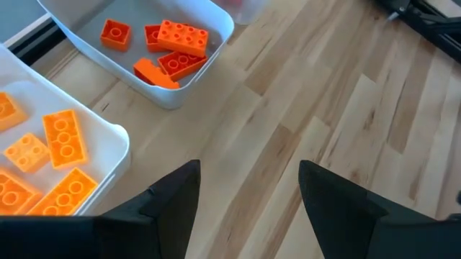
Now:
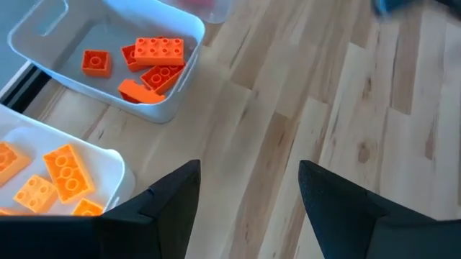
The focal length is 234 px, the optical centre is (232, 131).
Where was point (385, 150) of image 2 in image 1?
[374, 182]
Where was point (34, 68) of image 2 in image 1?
[52, 24]
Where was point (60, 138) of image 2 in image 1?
[64, 101]
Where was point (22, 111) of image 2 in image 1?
[30, 65]
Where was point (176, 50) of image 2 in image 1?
[200, 41]
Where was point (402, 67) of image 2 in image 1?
[404, 108]
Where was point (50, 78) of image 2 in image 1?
[65, 38]
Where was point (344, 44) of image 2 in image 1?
[357, 74]
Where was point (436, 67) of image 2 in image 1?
[434, 115]
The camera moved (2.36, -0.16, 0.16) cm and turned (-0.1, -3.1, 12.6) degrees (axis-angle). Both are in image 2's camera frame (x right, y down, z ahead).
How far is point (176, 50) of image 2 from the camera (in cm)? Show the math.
Match in image 1: (200, 41)
Lens distortion: small
Without the rotation = (200, 41) rotated by (0.1, 3.1, -12.6) degrees = (194, 49)
Parallax in x = 194 - 176 = 18 px
Pixels from centre = 194 - 232 = -38 px
Depth = (focal length * move right - pixels from centre * move ahead) / parallax = (234 * 2.36 - (-38) * 0.16) / 18 = (552.24 - (-6.08)) / 18 = 558.32 / 18 = 31.0 cm
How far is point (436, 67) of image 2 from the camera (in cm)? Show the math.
Match in image 1: (434, 115)
Lens distortion: small
Without the rotation = (434, 115) rotated by (0.1, 3.1, -12.6) degrees = (448, 66)
Parallax in x = 448 - 436 = 12 px
Pixels from centre = 448 - 232 = 216 px
Depth = (focal length * move right - pixels from centre * move ahead) / parallax = (234 * 2.36 - 216 * 0.16) / 12 = (552.24 - 34.56) / 12 = 517.68 / 12 = 43.1 cm
